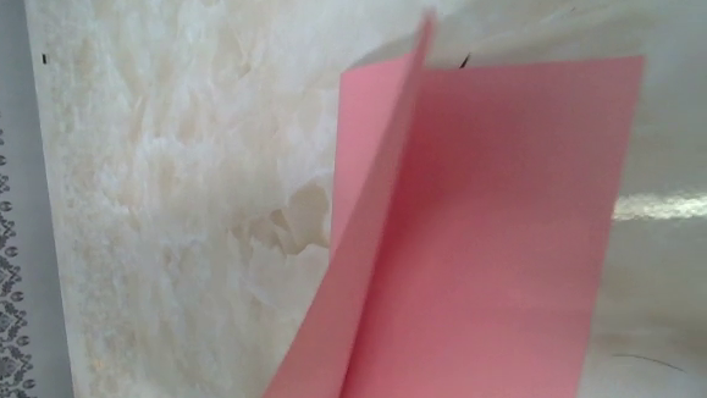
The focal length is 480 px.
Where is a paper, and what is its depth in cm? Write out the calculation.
Location: (451, 310)
Edge pixels: (331, 261), (589, 318)
Size in the image = sqrt((589 - 331)^2 + (318 - 261)^2) = 264 px
Real size ≈ 8.2 cm
Depth = focal length * real size / size in the image = 480 * 8.2 / 264 = 14.9 cm
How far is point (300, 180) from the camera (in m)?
0.193
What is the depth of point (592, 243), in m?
0.112
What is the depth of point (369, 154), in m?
0.163
